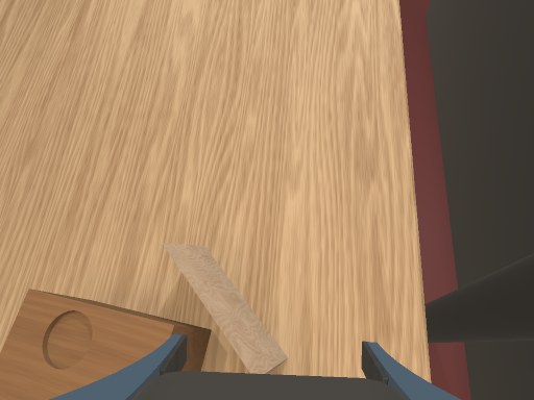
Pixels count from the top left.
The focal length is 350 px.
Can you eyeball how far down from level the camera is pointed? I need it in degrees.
65 degrees
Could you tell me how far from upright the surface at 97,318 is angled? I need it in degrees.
90 degrees
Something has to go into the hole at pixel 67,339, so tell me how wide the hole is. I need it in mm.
32 mm
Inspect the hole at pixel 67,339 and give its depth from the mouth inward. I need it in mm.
4 mm
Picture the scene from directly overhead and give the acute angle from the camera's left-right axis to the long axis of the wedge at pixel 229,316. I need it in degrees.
51 degrees
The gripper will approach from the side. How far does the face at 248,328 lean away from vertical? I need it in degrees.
18 degrees
